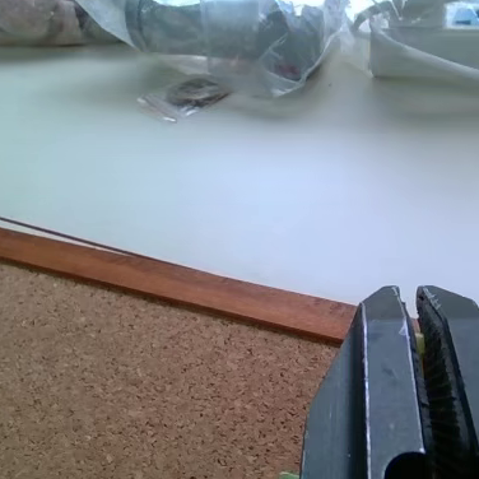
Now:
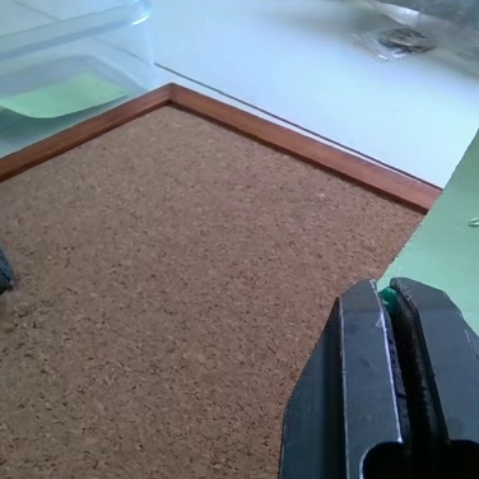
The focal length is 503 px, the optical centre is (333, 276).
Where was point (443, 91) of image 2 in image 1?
[239, 142]
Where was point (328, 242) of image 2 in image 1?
[83, 388]
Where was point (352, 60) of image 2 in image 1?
[137, 128]
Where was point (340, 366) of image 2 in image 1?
on the gripper
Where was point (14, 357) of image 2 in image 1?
out of view
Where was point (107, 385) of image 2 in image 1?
out of view
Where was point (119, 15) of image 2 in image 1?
out of view
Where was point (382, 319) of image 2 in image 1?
on the gripper
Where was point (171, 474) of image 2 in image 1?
out of view
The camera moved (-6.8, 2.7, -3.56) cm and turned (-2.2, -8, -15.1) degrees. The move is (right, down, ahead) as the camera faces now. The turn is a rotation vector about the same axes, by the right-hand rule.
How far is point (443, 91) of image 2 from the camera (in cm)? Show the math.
Match in image 1: (239, 142)
Lens distortion: small
With the camera's turn undone = (239, 142) rotated by (2.2, 8, 15.1) degrees = (349, 112)
Shift in x = 349 - 443 = -94 px
Pixels from centre = 349 - 333 = 16 px
Depth = (focal length * move right - pixels from centre * move ahead) / shift = (503 * (-6.8) - 16 * (-3.56)) / (-94) = (-3420.4 - (-56.96)) / (-94) = -3363.44 / (-94) = 35.8 cm
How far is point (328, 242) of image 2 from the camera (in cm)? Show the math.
Match in image 1: (83, 388)
Lens distortion: small
With the camera's turn undone = (83, 388) rotated by (2.2, 8, 15.1) degrees = (149, 307)
Shift in x = 149 - 328 = -179 px
Pixels from centre = 149 - 333 = -184 px
Depth = (focal length * move right - pixels from centre * move ahead) / shift = (503 * (-6.8) - (-184) * (-3.56)) / (-179) = (-3420.4 - 655.04) / (-179) = -4075.44 / (-179) = 22.8 cm
